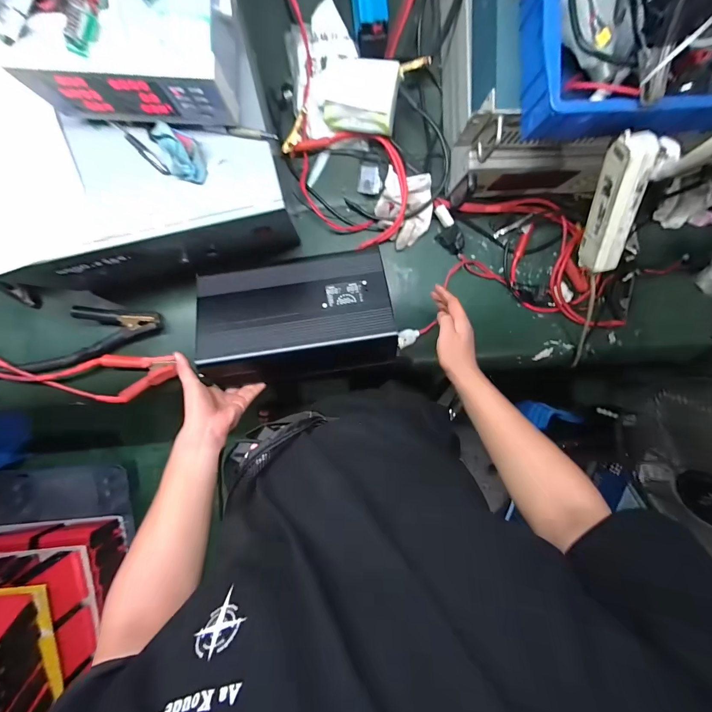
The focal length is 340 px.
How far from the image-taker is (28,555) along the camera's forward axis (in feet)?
3.880

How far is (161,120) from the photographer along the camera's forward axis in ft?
1.425

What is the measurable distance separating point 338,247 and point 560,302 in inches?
18.55

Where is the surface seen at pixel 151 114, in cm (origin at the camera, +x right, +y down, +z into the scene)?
(-25.2, -30.0, 42.4)

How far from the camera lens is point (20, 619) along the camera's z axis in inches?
37.68

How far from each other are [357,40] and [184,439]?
2.379 ft

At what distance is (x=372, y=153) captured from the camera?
65.0 cm

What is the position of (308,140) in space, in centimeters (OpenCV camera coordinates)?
(-8.6, -40.2, 63.1)

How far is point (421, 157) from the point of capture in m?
0.672

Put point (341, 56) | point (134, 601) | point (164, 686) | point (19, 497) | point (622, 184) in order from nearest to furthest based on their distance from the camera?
1. point (164, 686)
2. point (134, 601)
3. point (622, 184)
4. point (341, 56)
5. point (19, 497)

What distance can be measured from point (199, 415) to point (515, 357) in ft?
2.071

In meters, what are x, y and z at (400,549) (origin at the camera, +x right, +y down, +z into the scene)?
(0.031, 0.132, 0.227)

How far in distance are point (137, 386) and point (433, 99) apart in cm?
81.5

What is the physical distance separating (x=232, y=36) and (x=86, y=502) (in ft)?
5.613

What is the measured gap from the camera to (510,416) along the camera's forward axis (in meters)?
0.447

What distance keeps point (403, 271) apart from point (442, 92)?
34.8cm

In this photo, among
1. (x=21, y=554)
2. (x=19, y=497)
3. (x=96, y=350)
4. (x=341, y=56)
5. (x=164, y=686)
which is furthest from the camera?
(x=19, y=497)

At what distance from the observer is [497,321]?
721 millimetres

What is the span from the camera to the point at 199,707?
0.178 meters

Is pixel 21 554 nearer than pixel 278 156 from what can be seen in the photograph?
No

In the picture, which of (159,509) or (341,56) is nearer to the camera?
(159,509)

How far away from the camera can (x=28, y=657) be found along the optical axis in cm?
96.2
